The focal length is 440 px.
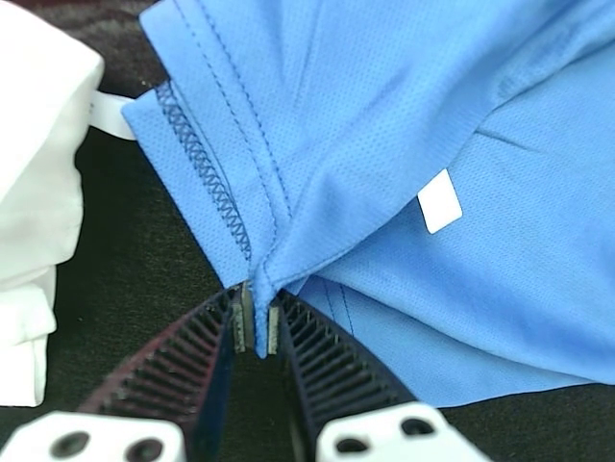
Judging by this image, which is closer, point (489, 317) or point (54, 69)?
point (54, 69)

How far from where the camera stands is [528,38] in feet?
0.456

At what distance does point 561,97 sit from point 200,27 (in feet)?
0.403

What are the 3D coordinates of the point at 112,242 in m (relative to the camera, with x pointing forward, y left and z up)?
(0.168, 0.071, -0.007)

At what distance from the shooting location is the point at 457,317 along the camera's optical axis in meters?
0.170

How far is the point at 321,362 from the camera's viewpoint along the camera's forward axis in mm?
96

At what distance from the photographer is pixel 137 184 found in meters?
0.159

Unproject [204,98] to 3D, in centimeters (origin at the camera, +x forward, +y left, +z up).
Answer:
(13.3, 2.8, 3.8)

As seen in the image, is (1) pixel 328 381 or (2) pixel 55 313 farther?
(2) pixel 55 313

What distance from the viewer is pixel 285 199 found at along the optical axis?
0.460ft

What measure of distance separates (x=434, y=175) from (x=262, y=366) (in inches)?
4.38

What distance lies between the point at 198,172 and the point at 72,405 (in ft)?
0.456

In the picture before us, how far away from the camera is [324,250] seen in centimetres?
13.7

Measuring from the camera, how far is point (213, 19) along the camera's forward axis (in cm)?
12.7

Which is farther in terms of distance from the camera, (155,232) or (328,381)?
(155,232)

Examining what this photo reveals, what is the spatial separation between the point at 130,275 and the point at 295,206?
0.079 m

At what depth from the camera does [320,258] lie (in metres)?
0.137

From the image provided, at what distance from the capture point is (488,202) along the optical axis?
161mm

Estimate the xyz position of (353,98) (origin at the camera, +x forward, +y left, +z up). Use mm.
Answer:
(136, -17, 39)

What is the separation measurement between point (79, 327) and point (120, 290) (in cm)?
2.7

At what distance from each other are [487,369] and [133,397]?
0.525 feet
